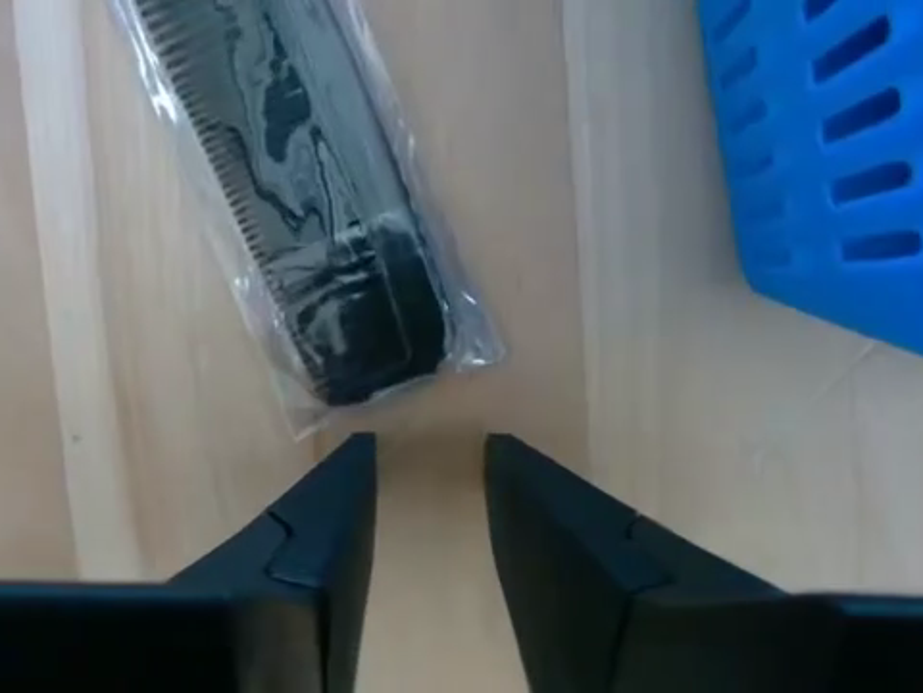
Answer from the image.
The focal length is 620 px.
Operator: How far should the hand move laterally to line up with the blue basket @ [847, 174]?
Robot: Right by 45 millimeters
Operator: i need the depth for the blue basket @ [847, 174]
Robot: 72 millimeters
